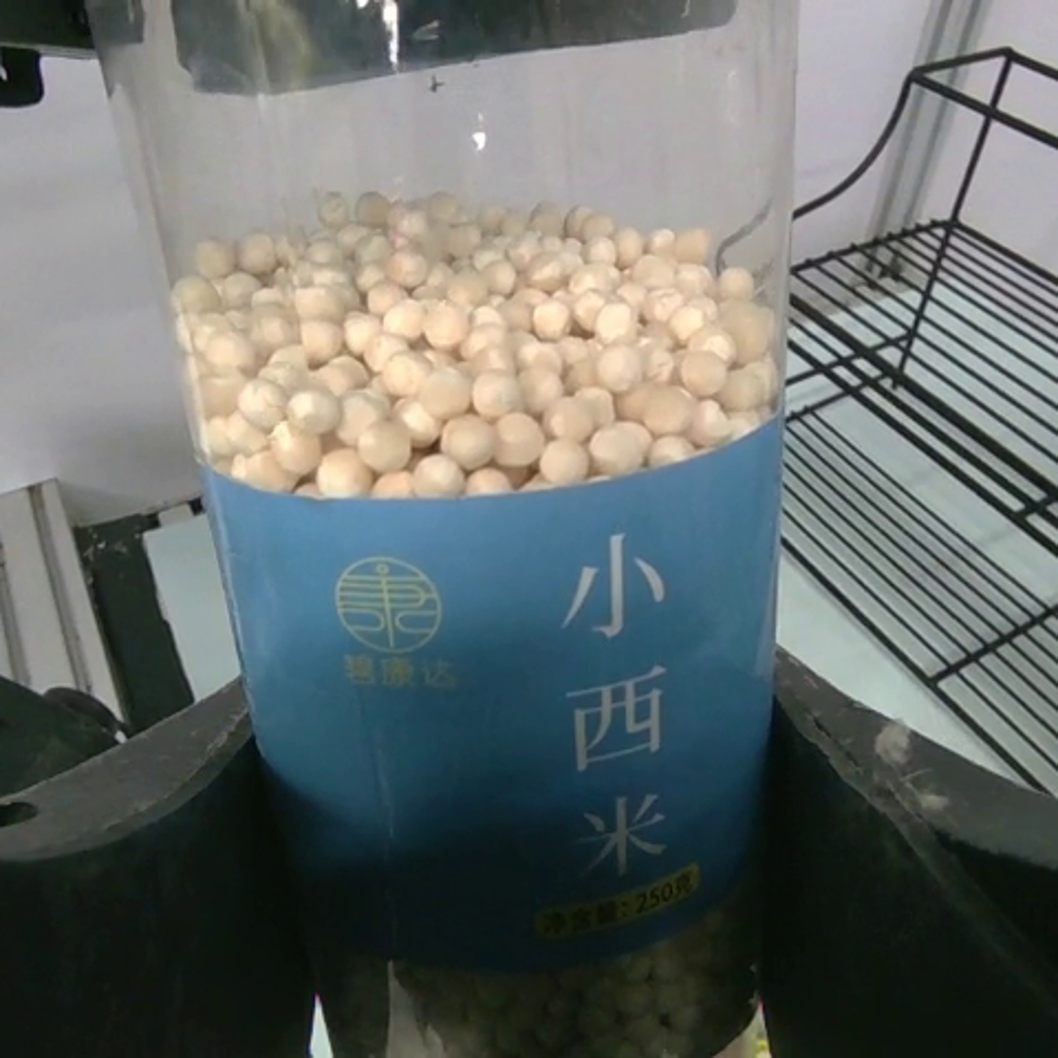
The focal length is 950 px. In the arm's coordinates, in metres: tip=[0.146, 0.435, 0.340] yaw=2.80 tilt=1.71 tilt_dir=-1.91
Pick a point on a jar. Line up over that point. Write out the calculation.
Jar: at (490, 640)
Spot straight below the gripper: below the picture
Offset right in the picture: about -0.002 m
Offset up in the picture: about -0.048 m, after correcting for the viewing angle (in raw pixels, the point is above the landing spot)
Picture right, in the arm's axes = (cos(yaw), sin(yaw)) = (cos(2.80), sin(2.80)) = (-0.942, 0.335)
Picture up, in the arm's axes = (-sin(yaw), cos(yaw)) = (-0.335, -0.942)
Move = offset right * picture right + offset up * picture up = -0.002 * (-0.942, 0.335) + (-0.048) * (-0.335, -0.942) = (0.018, 0.045) m
Target = tip + move = (0.146, 0.435) + (0.018, 0.045) = (0.164, 0.480) m
Length of the move = sqrt(0.018^2 + 0.045^2) = 0.048 m
Lined up to begin with (within 0.02 m)? 0.048 >= 0.02, so no
